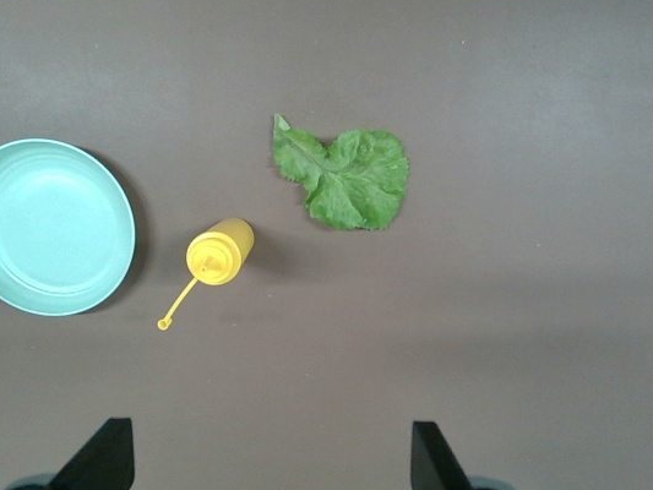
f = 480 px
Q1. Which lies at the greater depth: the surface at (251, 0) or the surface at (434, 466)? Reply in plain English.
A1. Of the surface at (251, 0) and the surface at (434, 466), the more remote from the camera is the surface at (251, 0).

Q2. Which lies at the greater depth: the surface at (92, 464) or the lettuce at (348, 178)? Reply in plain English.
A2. Of the surface at (92, 464) and the lettuce at (348, 178), the more remote from the camera is the lettuce at (348, 178).

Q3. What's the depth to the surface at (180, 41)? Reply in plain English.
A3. The surface at (180, 41) appears at a camera distance of 509 mm.

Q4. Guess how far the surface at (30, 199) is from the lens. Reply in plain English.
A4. In this image, the depth of the surface at (30, 199) is roughly 526 mm.

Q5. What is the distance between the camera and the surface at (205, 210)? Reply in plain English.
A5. From where the picture was taken, the surface at (205, 210) is about 541 mm away.

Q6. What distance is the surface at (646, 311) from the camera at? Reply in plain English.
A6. The surface at (646, 311) is at a depth of 581 mm.

